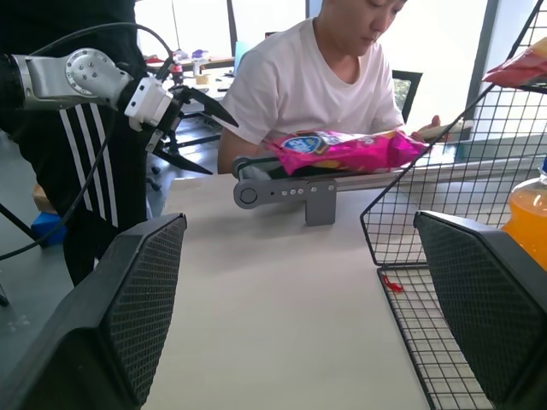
Could you estimate how far the spot at (377, 135) is from the camera? Answer in a sentence. -> The image puts the spot at (377, 135) at a depth of 45.4 cm.
Less than 50 cm from the camera: is that where the spot at (85, 163) is? -> no
What's the depth of the spot at (274, 54) in this frame? Answer in a sentence. -> In this image, the depth of the spot at (274, 54) is roughly 72.7 cm.
how far between the spot at (377, 135) and the spot at (349, 67)
Answer in a sentence. -> The vector from the spot at (377, 135) to the spot at (349, 67) has a length of 41.1 cm.
